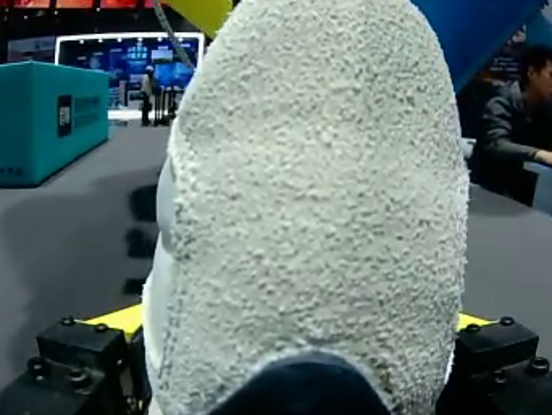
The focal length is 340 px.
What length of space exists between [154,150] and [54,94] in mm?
225

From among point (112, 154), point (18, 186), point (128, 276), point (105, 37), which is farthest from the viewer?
point (105, 37)

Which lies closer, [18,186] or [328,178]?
[328,178]

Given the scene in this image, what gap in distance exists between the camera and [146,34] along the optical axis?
474.1 centimetres

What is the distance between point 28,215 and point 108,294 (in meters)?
0.16

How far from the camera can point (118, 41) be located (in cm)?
466.9

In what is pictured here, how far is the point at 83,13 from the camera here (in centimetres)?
439.1

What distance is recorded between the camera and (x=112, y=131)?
77.2 centimetres

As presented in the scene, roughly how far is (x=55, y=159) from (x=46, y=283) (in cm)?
28.1

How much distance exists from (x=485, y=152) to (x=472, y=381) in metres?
1.58

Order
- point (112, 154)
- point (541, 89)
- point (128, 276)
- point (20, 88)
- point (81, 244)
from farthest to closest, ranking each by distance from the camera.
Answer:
point (541, 89) → point (112, 154) → point (20, 88) → point (81, 244) → point (128, 276)

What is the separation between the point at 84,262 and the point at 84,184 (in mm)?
189

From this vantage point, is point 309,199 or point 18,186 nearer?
point 309,199

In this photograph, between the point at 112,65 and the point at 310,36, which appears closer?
the point at 310,36

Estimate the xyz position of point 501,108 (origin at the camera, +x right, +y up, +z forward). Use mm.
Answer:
(1007, 430, 1246)

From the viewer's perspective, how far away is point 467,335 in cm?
7.3

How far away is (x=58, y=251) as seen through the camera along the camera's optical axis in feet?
0.66

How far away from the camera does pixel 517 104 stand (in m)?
1.19

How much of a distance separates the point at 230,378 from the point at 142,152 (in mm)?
547

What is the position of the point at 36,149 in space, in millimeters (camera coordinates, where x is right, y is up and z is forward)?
(-274, 60, 315)

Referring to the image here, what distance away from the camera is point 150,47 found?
4798mm

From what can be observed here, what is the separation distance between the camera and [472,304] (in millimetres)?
172

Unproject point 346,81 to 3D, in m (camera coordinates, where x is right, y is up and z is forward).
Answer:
(0.011, 0.021, 0.053)
